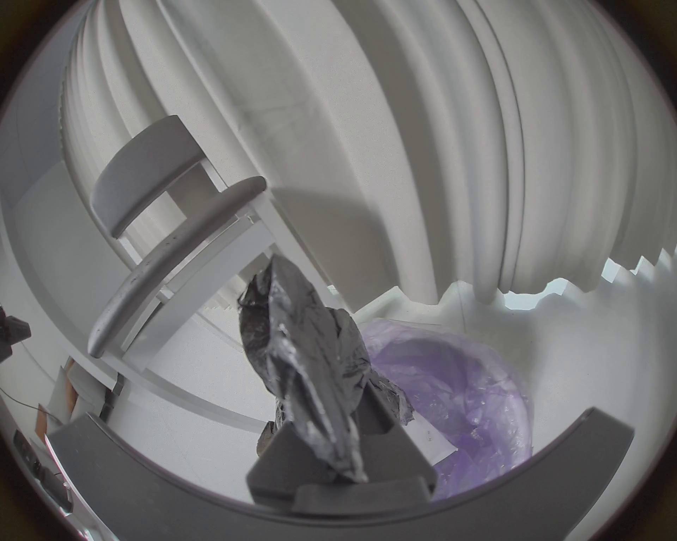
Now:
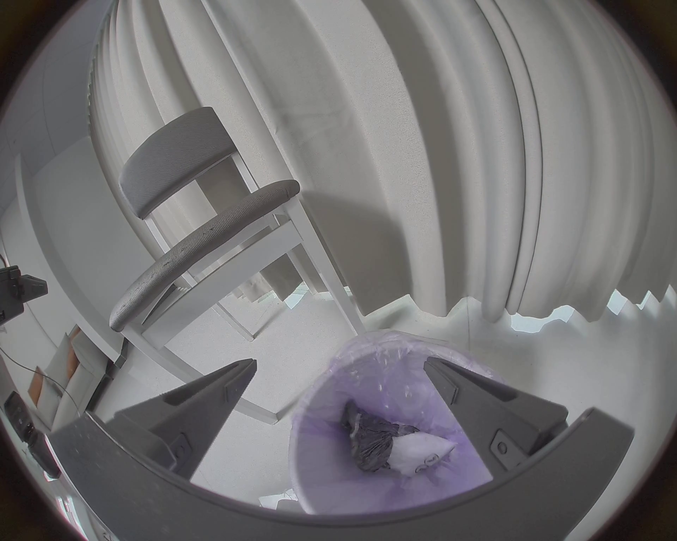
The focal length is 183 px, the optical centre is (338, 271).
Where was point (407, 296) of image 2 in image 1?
[395, 288]
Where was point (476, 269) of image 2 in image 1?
[463, 251]
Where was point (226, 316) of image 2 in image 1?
[214, 330]
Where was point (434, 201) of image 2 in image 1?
[411, 183]
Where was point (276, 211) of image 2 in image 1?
[245, 211]
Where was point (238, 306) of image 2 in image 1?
[225, 318]
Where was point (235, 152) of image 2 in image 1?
[204, 158]
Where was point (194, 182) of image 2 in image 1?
[165, 193]
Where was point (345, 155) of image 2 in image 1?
[314, 146]
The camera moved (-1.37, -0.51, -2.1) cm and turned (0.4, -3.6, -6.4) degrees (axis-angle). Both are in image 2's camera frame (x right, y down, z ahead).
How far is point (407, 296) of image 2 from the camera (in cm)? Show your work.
Same point in image 1: (395, 288)
Lens distortion: small
With the camera's turn undone = (395, 288) rotated by (-0.4, 3.6, 6.4) degrees = (406, 297)
Disparity in x = 406 - 407 = -1 px, too small to triangulate
Depth: about 56.4 cm
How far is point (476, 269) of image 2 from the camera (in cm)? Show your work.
Same point in image 1: (463, 251)
Lens distortion: too large to triangulate
Depth: about 36.9 cm
